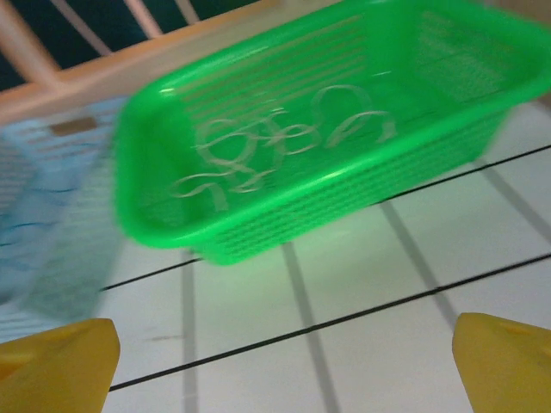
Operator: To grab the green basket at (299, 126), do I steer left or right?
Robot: Right.
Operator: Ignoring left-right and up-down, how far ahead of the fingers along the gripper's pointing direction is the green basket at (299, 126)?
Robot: 35.6cm.
